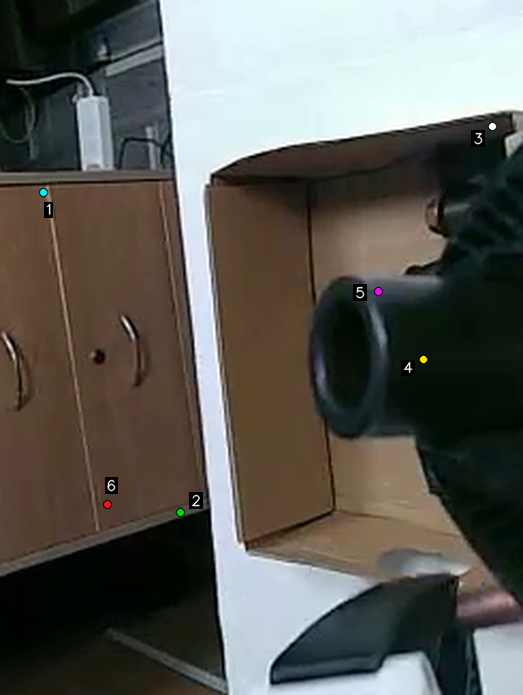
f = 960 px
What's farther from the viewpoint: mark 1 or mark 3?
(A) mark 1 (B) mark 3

(A) mark 1

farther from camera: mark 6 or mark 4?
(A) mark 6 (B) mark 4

(A) mark 6

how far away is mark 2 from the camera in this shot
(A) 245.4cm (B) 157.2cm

(B) 157.2cm

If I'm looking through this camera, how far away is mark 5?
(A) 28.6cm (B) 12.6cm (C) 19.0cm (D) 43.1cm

(B) 12.6cm

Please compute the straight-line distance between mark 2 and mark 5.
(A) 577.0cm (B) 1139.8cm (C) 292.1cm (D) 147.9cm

(D) 147.9cm

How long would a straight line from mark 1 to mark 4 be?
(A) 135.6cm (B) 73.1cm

(A) 135.6cm

